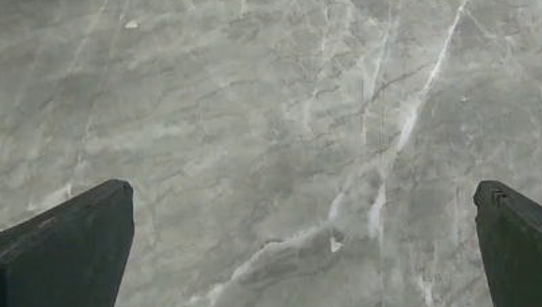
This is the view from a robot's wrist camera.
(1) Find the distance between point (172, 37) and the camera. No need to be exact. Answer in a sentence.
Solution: Relative to the camera, point (172, 37) sits at a depth of 10 inches.
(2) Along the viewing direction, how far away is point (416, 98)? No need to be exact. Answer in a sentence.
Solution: The distance from the camera to point (416, 98) is 10 inches.
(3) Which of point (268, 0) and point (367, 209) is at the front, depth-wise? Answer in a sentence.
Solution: Depth-wise, of point (268, 0) and point (367, 209), the nearer is point (367, 209).
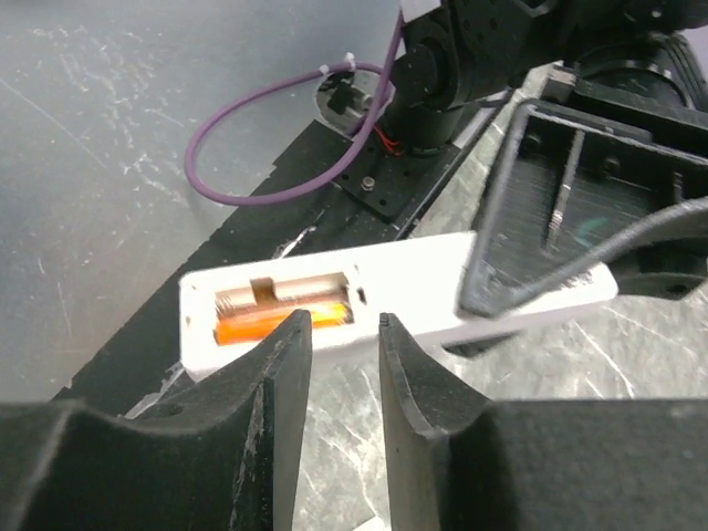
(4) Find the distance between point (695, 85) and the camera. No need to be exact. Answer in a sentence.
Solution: Relative to the camera, point (695, 85) sits at a depth of 8 inches.
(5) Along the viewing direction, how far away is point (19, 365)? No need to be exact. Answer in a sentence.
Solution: The distance from the camera to point (19, 365) is 13 inches.
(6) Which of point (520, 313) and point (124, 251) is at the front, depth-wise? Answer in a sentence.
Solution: Depth-wise, of point (520, 313) and point (124, 251), the nearer is point (520, 313).
